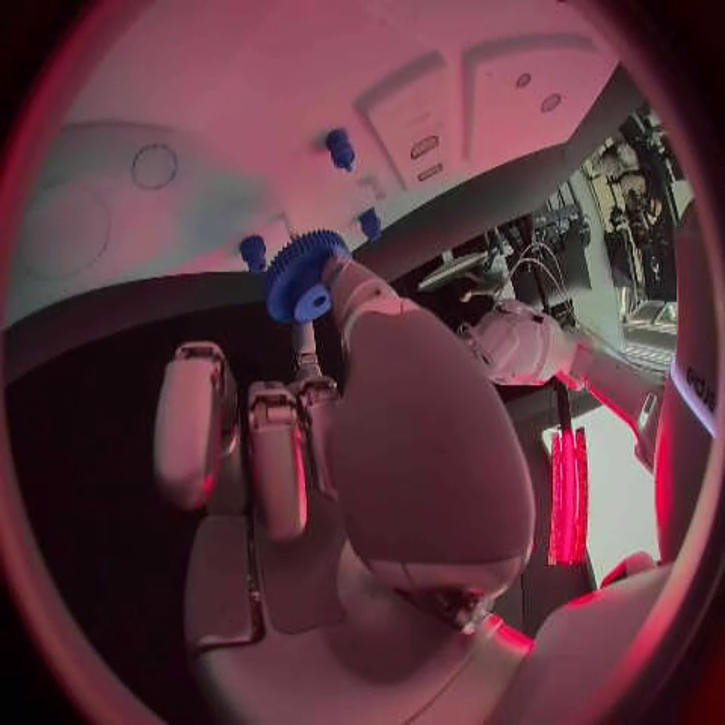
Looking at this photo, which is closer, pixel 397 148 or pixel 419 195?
pixel 397 148

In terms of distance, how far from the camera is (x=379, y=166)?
0.14 metres

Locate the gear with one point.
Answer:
[302,275]

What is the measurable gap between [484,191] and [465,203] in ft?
0.11

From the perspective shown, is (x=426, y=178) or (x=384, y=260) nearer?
(x=426, y=178)

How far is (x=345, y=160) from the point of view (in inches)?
3.93

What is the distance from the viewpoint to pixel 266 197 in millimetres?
117

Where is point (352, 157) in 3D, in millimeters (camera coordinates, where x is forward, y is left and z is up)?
(101, 2, 99)

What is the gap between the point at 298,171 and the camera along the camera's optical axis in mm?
110

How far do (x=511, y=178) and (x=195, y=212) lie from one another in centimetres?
37.0

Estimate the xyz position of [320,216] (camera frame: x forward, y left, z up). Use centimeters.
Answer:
(17.3, 3.3, 10.9)

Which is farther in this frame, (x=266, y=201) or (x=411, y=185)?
(x=411, y=185)

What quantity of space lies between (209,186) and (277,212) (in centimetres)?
6.2

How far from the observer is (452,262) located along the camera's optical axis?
1.30 meters

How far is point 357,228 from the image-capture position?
0.23 m

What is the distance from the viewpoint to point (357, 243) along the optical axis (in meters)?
0.27

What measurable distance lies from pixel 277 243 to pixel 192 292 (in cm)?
10.3

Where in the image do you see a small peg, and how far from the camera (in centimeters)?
(252, 251), 15.0 centimeters

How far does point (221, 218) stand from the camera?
0.11 metres
